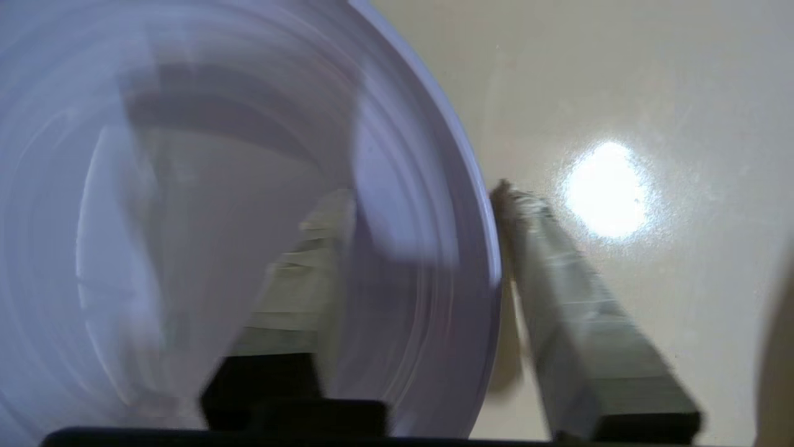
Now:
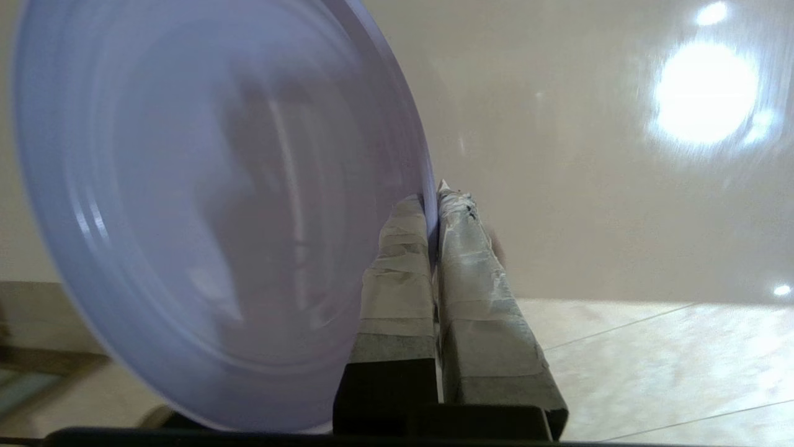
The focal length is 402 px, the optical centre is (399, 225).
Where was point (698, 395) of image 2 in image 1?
out of view
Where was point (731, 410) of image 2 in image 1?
out of view
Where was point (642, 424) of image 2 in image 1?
out of view
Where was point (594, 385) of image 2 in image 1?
out of view
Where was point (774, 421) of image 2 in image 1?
out of view
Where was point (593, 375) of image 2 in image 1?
out of view
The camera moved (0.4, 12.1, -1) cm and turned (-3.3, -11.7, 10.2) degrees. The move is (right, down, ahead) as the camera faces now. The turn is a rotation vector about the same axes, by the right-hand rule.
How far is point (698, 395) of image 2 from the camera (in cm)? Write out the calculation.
Match in image 1: out of view, so can't triangulate
Estimated depth ≈ 103.8 cm
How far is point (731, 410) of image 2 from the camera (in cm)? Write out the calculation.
Match in image 1: out of view, so can't triangulate
Estimated depth ≈ 102.6 cm
